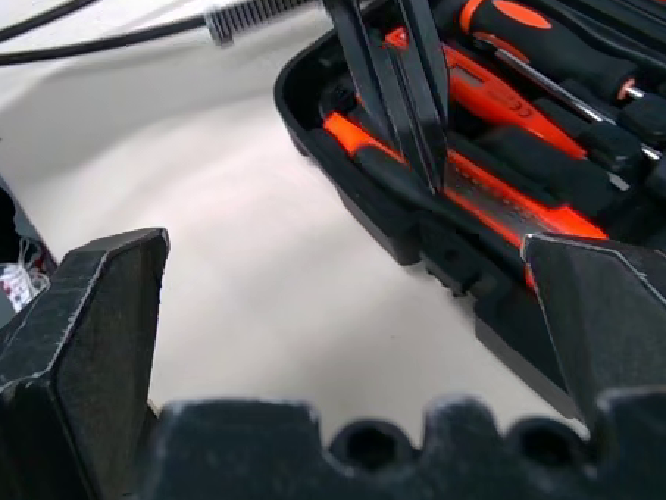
The estimated depth of the spot at pixel <453, 374> from the camera is 0.20m.
The estimated depth of the spot at pixel <338, 162> from the camera is 0.23m.
The estimated depth of the spot at pixel <502, 94> from the camera is 0.23m.
The estimated depth of the spot at pixel <165, 83> from the camera is 0.30m.
The estimated depth of the spot at pixel <482, 116> from the camera is 0.24m.
